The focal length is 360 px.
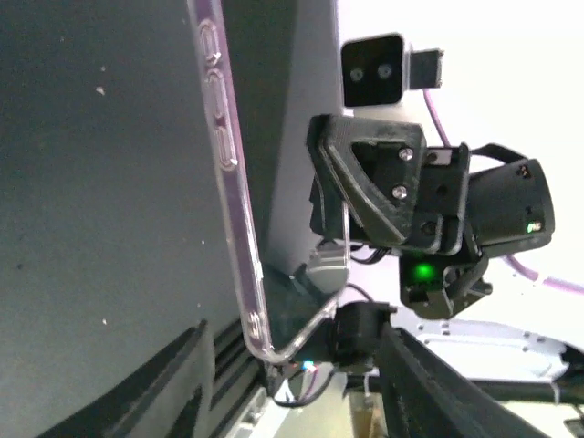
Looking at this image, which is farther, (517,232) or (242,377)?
(242,377)

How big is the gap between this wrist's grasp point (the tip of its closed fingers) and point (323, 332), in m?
0.411

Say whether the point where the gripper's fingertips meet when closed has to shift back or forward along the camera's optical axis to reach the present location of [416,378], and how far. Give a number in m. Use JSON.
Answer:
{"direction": "back", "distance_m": 0.022}

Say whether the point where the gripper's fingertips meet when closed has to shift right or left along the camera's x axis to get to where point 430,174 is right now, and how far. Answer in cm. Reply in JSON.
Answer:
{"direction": "right", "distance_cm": 7.9}

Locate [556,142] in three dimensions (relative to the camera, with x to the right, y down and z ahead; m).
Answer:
(0.475, -0.142, 0.639)

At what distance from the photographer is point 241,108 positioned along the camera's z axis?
108 millimetres

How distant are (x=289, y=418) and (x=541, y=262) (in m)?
0.544

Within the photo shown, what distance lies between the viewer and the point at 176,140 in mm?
330

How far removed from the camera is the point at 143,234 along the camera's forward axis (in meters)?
0.279

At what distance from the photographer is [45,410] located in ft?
0.646

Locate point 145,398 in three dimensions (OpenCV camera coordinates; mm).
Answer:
(-26, 31, 62)

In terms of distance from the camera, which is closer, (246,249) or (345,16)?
(246,249)

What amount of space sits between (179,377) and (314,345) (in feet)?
1.423

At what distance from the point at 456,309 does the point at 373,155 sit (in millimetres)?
195

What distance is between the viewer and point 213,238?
0.373 meters

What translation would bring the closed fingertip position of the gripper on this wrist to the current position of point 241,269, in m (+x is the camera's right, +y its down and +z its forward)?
(-0.018, -0.017, 0.026)

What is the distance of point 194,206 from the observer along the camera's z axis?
0.347 metres

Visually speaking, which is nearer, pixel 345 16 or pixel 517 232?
pixel 517 232

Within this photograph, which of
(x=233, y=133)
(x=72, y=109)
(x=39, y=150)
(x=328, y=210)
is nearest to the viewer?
(x=233, y=133)

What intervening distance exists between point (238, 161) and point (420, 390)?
7.6 cm

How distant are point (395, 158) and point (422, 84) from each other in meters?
0.063

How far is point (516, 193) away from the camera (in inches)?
9.57

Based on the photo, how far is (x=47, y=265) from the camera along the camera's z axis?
20.6 centimetres

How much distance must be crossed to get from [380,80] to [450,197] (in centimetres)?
8.4

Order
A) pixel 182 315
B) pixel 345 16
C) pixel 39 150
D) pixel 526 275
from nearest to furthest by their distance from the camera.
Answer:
pixel 39 150
pixel 182 315
pixel 526 275
pixel 345 16

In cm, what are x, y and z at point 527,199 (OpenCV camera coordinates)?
(15.9, -1.5, 24.0)

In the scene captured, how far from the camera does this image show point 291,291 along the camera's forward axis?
0.151 metres
